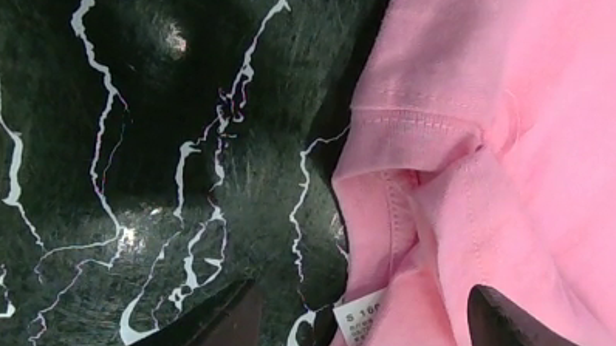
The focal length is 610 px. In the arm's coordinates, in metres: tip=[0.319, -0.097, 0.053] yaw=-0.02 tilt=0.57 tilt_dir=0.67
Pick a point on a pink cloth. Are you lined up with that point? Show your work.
Pink cloth: pixel (607, 125)
Spot straight below the gripper: (300, 219)
Gap right in the image: about 0.116 m
Gap up in the image: about 0.013 m
Image right, in the arm's axes = (cos(yaw), sin(yaw)) = (cos(-0.02), sin(-0.02)) = (1.000, -0.020)
Image up, in the arm's axes = (-sin(yaw), cos(yaw)) = (0.020, 1.000)
Move = gap right * image right + gap up * image up = 0.116 * (1.000, -0.020) + 0.013 * (0.020, 1.000) = (0.116, 0.011) m
Target = tip + move = (0.319, -0.097) + (0.116, 0.011) = (0.435, -0.086) m
Length of the move = sqrt(0.116^2 + 0.011^2) = 0.117 m
Lined up (within 0.02 m)? 0.117 >= 0.02, so no
